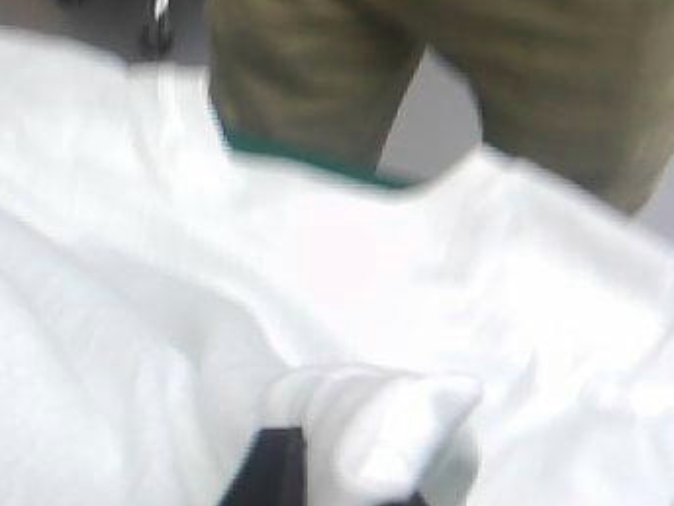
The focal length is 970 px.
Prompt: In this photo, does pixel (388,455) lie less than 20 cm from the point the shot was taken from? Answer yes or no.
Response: yes

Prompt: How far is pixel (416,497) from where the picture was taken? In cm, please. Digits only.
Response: 10.0

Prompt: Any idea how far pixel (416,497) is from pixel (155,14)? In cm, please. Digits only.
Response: 178.2

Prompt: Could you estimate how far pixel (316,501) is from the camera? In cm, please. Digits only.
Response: 10.1

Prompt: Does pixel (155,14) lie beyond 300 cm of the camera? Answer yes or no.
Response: no

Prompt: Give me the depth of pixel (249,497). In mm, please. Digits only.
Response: 98

